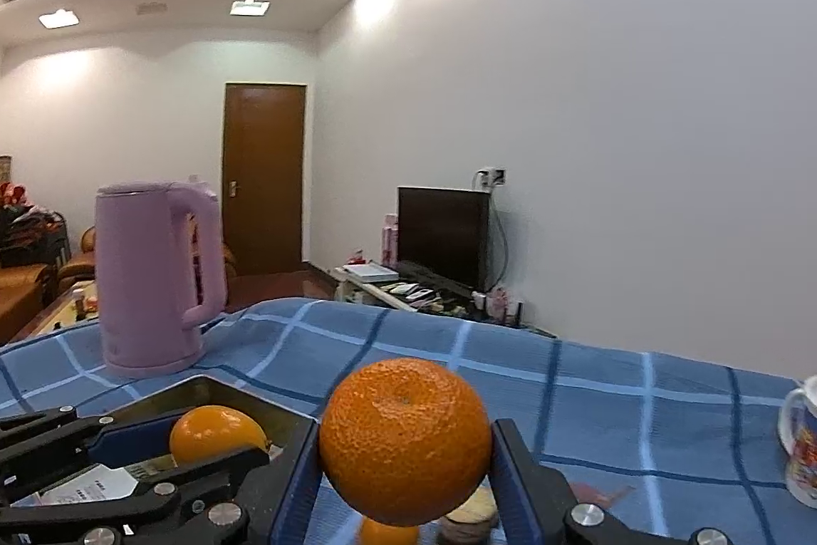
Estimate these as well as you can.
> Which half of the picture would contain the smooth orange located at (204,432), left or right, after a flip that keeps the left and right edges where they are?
Left
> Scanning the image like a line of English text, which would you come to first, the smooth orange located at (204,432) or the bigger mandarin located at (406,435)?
The smooth orange
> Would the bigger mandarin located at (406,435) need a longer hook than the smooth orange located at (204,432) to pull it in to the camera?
No
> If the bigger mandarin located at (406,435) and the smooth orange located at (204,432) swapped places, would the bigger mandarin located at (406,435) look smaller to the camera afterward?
Yes
